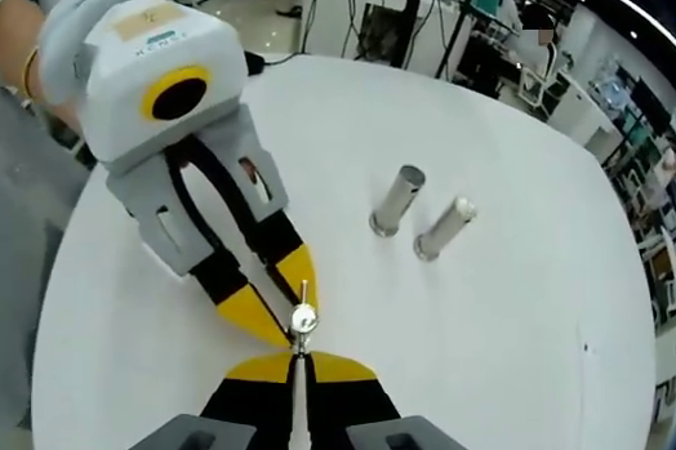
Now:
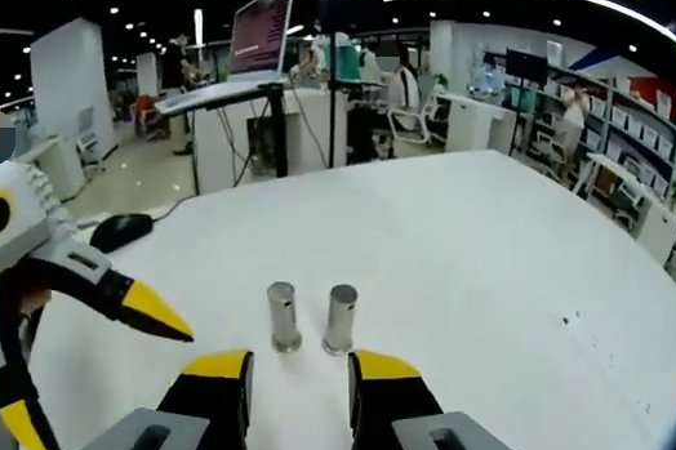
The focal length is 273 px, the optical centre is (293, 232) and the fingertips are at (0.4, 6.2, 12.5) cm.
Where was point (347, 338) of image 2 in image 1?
[437, 249]
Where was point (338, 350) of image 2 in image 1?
[426, 255]
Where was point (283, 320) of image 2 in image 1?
[395, 204]
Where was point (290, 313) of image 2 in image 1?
[410, 200]
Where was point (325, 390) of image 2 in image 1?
[409, 285]
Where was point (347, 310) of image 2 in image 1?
[462, 222]
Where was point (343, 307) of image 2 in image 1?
[460, 218]
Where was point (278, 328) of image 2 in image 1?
[384, 209]
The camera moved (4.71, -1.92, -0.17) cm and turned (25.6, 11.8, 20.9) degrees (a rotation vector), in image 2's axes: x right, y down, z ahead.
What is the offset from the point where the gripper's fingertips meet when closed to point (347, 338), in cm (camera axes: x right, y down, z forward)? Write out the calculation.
Match in image 1: (437, 249)
Lens distortion: too large to triangulate
Depth by eye: about 19.6 cm
Right of the camera: about 4.2 cm
Down from the camera: about 8.1 cm
From the fingertips = (right, down, depth) - fingertips = (4.2, 8.1, 19.6) - (0.4, 6.2, 12.5) = (3.8, 1.9, 7.1) cm
Would closing now pinch that exact spot? no
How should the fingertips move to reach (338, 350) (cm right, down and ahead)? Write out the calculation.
Match in image 1: (426, 255)
Lens distortion: too large to triangulate
Depth by eye: about 20.3 cm
Right of the camera: about 3.6 cm
Down from the camera: about 9.4 cm
From the fingertips = (right, down, depth) - fingertips = (3.6, 9.4, 20.3) - (0.4, 6.2, 12.5) = (3.2, 3.2, 7.8) cm
Would closing now pinch that exact spot? no
